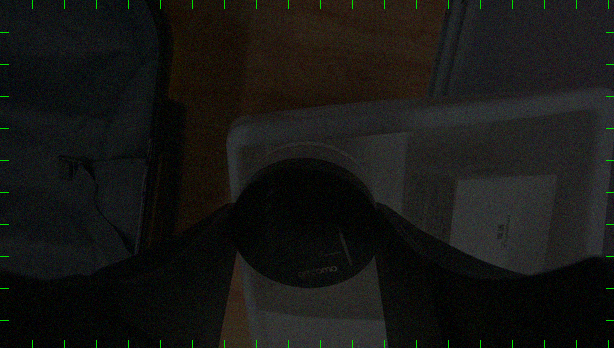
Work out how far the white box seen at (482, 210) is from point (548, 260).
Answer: 2.0 inches.
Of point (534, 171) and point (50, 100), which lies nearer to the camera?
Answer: Point (534, 171).
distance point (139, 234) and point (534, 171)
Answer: 10.8 inches.
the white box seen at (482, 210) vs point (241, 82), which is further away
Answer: Point (241, 82).
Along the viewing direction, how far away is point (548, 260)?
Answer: 6.4 inches.
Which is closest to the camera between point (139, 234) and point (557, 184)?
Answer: Point (557, 184).
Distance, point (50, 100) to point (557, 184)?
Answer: 16.3 inches.
